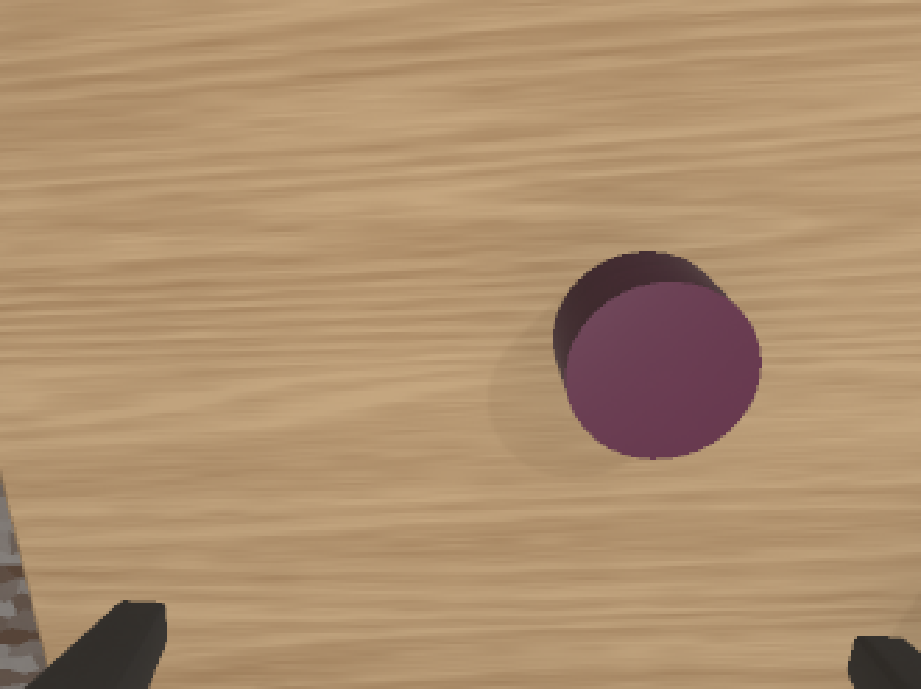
What direction, left or right, puts the gripper in line with the cylinder?
right
how much further forward from the jaw tips to the cylinder
(Unit: cm) Digits only.
11.9
To get my fingers lined up with the spot at pixel (459, 377), which way and how far do I move sideways? (Unit: cm) Digits only. Count left as positive.
0.6
if the hand moves 20cm straight ahead, does it still fall short of the spot at pixel (459, 377)
Reply YES or NO.
NO
